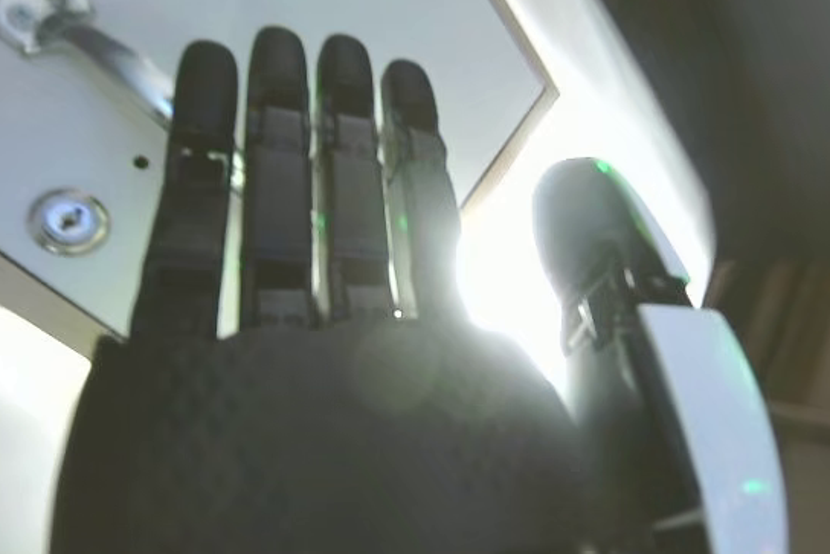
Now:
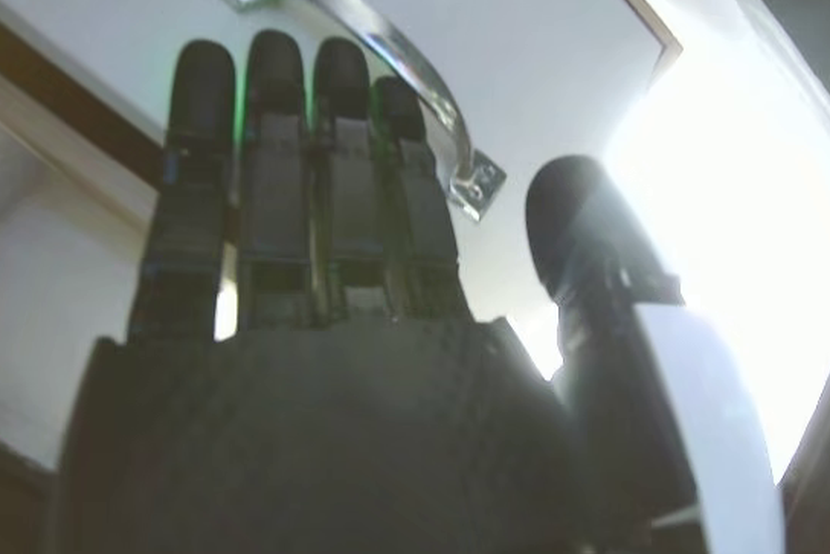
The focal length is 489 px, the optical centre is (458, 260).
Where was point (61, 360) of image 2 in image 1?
out of view
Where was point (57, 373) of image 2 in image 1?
out of view
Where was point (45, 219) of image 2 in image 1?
out of view
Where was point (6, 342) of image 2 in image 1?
out of view
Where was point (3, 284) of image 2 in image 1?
out of view
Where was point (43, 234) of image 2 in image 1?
out of view
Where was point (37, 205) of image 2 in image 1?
out of view
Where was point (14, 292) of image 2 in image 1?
out of view
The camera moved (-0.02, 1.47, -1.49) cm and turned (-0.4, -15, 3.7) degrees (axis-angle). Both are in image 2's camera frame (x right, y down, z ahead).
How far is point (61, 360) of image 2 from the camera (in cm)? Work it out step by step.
Match in image 1: out of view, so can't triangulate
Estimated depth ~ 34.2 cm
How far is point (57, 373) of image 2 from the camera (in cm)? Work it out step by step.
Match in image 1: out of view, so can't triangulate
Estimated depth ~ 33.9 cm
